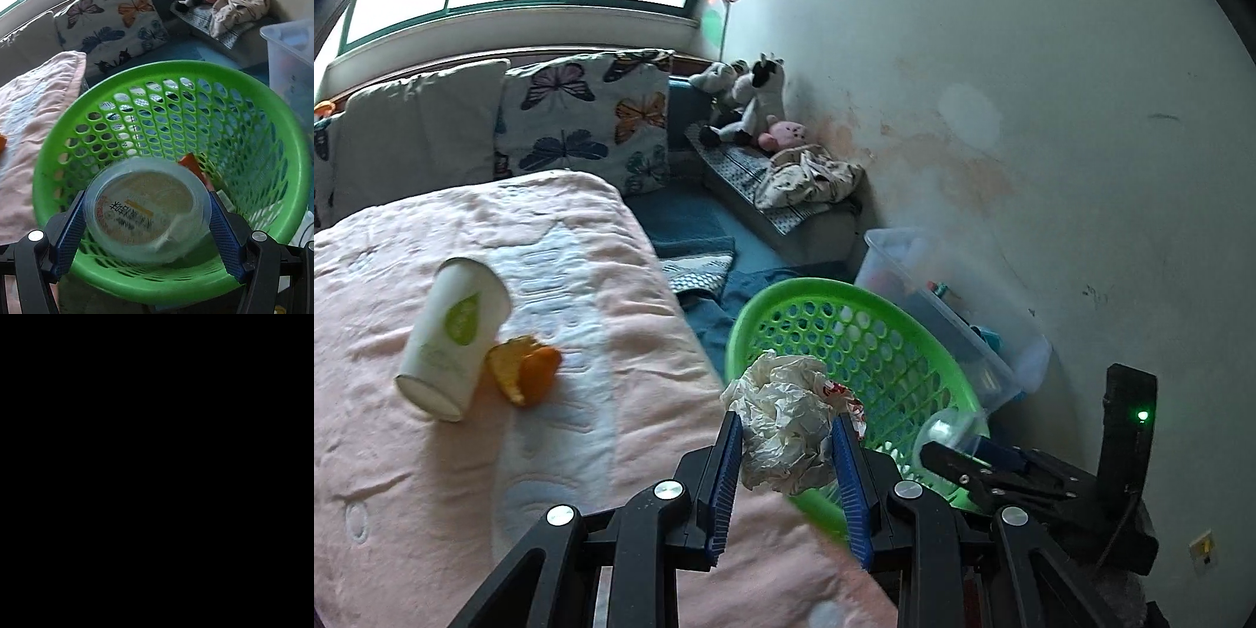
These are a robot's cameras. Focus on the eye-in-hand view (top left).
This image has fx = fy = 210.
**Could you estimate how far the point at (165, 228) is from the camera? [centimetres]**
10.6 cm

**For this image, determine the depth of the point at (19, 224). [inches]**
6.5 in

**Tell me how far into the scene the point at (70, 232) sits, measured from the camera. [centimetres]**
8.6 cm

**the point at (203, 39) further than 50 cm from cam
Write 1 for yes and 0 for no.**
1

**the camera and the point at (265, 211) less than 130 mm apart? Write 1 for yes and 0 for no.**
0

